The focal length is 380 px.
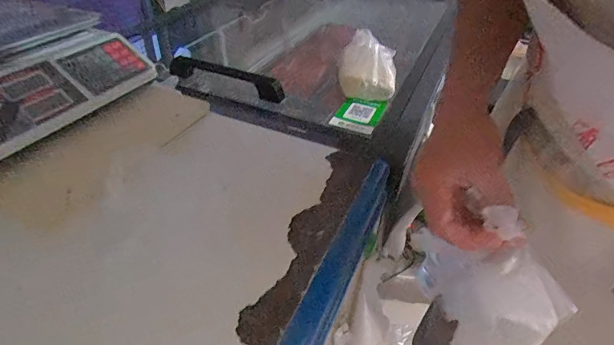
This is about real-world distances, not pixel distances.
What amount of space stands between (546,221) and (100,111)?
61.2 cm

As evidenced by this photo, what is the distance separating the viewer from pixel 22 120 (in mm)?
467

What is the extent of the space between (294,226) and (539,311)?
0.248 m

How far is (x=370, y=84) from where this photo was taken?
73.8 centimetres

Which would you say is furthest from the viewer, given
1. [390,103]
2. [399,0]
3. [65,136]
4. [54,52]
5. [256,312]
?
[399,0]

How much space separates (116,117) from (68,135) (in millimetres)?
78

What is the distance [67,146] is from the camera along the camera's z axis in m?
0.489

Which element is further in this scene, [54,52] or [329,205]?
[54,52]

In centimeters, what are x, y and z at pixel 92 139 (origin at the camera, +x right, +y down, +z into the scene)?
(-29.2, -4.5, 51.1)

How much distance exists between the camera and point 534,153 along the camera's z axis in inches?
17.28

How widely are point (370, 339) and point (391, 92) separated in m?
0.468

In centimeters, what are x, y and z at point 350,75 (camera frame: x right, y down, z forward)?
(8.9, -19.7, 76.4)

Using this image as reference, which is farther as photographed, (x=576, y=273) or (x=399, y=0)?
(x=399, y=0)

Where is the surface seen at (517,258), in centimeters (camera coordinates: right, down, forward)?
(18.1, 7.4, 32.3)

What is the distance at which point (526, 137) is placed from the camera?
0.439 meters

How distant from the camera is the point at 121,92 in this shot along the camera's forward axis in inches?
23.05

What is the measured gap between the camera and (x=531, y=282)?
318 millimetres

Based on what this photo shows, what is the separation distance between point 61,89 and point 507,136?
1.903 feet

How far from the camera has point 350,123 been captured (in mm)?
698

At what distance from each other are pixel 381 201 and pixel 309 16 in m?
1.665

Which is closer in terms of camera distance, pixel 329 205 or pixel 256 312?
pixel 256 312

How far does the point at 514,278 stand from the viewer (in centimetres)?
32.3

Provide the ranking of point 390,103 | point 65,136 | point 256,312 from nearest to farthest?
1. point 256,312
2. point 65,136
3. point 390,103
